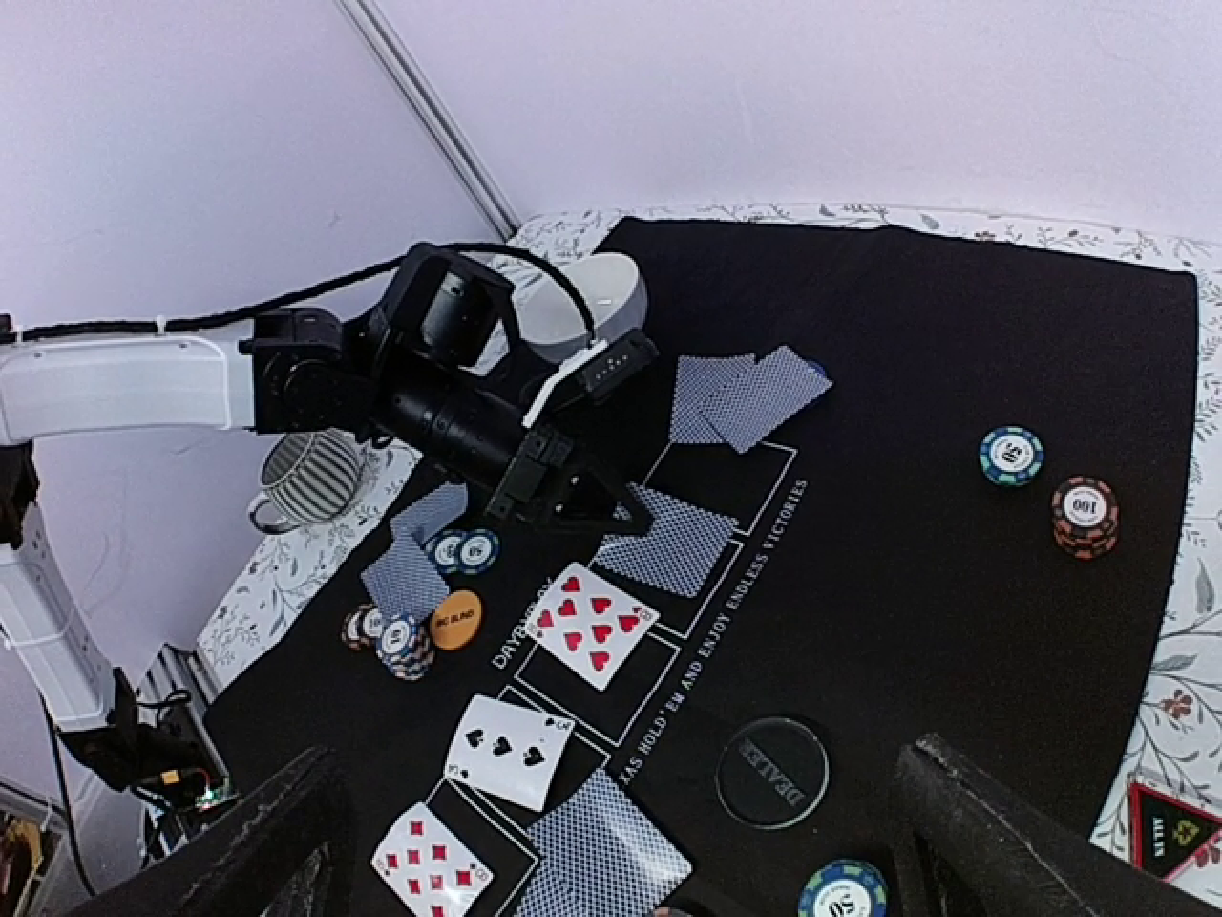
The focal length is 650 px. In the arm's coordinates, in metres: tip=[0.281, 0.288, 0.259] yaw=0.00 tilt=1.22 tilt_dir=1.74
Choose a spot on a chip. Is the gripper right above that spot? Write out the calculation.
Chip: pixel (846, 889)
Spot straight below the gripper: (832, 872)
Offset right in the image ≈ 0.006 m
Offset up in the image ≈ -0.010 m
Image right, in the arm's axes = (cos(yaw), sin(yaw)) = (cos(0.00), sin(0.00)) = (1.000, 0.000)
Image up, in the arm's axes = (-sin(yaw), cos(yaw)) = (0.000, 1.000)
Move = offset right × image right + offset up × image up = 0.006 × (1.000, 0.000) + (-0.010) × (0.000, 1.000) = (0.006, -0.010) m
New position = tip + move = (0.281, 0.288) + (0.006, -0.010) = (0.287, 0.278) m
Distance to move = √(0.006² + (-0.010)²) = 0.012 m
Lined up (within 0.02 m)? 0.012 < 0.02, so yes
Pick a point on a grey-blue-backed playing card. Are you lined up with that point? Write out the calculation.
Grey-blue-backed playing card: pixel (783, 383)
Spot straight below the gripper: (832, 872)
Offset right in the image ≈ 0.026 m, after correcting for the viewing angle (in raw pixels, the point is left of the landing spot)
Offset up in the image ≈ 0.327 m
Image right, in the arm's axes = (cos(yaw), sin(yaw)) = (cos(0.00), sin(0.00)) = (1.000, 0.000)
Image up, in the arm's axes = (-sin(yaw), cos(yaw)) = (0.000, 1.000)
Move = offset right × image right + offset up × image up = 0.026 × (1.000, 0.000) + 0.327 × (0.000, 1.000) = (0.026, 0.327) m
New position = tip + move = (0.281, 0.288) + (0.026, 0.327) = (0.307, 0.615) m
Distance to move = √(0.026² + 0.327²) = 0.328 m
Lined up (within 0.02 m)? 0.328 ≥ 0.02, so no
